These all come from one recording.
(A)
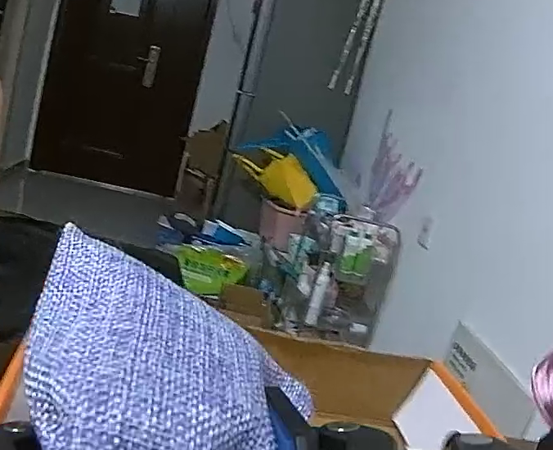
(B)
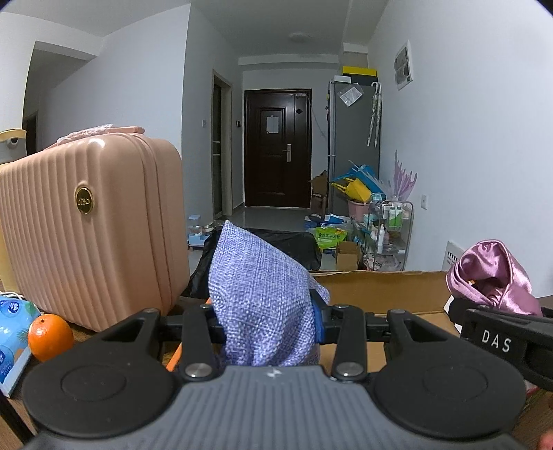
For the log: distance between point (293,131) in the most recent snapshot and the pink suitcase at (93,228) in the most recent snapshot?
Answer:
4.41 metres
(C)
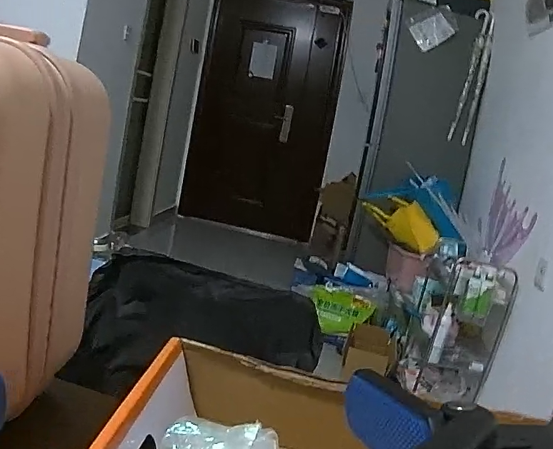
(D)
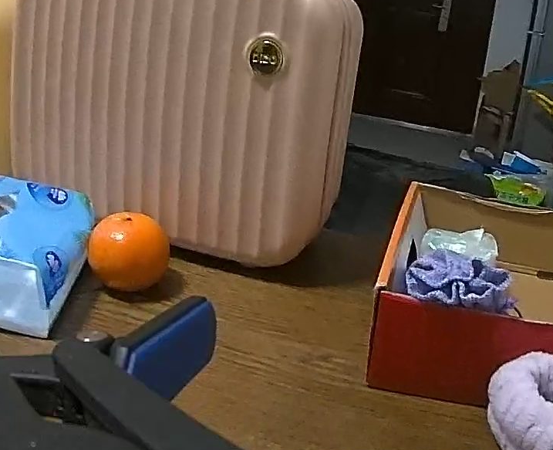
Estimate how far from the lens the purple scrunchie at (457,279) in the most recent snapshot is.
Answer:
0.30 metres
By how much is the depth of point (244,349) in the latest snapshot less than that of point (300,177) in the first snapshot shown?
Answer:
2.18 metres
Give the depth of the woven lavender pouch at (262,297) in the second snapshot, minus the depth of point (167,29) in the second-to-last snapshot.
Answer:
-3.62 metres
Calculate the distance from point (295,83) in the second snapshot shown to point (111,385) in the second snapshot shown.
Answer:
4.69 metres
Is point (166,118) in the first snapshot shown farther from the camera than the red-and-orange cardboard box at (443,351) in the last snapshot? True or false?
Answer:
True
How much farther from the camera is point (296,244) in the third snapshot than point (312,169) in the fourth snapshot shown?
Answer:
4.13 metres
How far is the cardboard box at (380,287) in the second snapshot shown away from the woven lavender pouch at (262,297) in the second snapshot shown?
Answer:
0.25 metres
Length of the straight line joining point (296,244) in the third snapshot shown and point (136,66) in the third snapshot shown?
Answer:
2.08 metres
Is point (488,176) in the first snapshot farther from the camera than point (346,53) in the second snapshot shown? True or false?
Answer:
False
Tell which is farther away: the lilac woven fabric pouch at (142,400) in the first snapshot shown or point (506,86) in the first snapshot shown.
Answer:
Point (506,86) in the first snapshot shown
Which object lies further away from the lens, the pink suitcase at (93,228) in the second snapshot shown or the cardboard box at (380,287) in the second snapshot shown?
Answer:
The cardboard box
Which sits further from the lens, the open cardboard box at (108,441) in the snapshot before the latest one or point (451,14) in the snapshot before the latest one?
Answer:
Point (451,14) in the snapshot before the latest one
